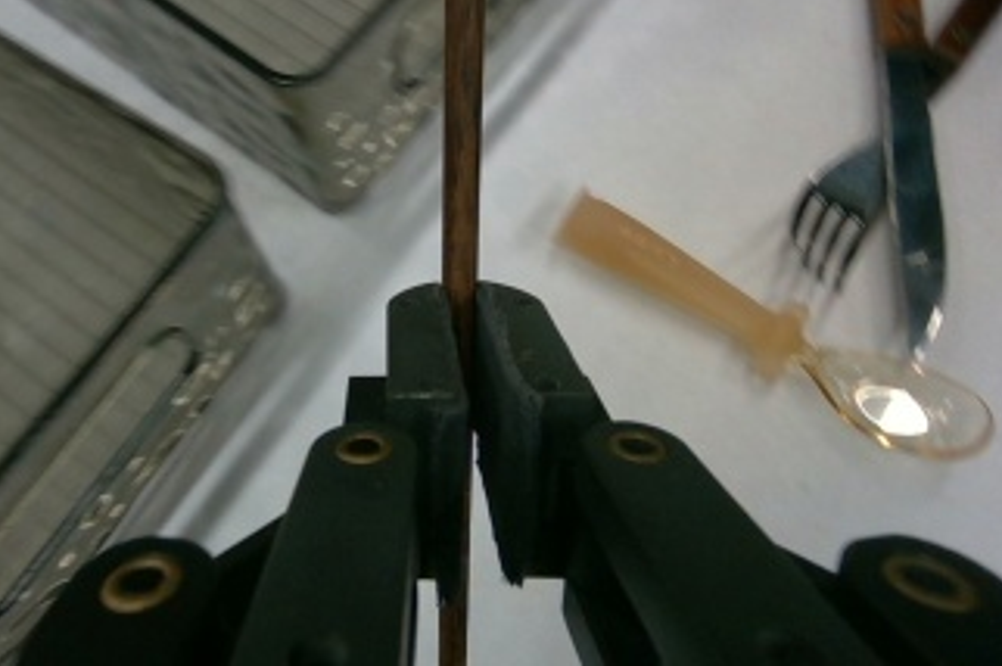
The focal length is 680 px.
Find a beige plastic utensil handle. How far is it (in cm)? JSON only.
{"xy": [605, 234], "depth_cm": 20.9}
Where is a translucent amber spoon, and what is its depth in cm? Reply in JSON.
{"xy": [910, 409], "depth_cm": 20.0}
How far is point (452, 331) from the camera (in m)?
0.091
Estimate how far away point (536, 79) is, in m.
0.242
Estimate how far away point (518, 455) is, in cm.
7.7
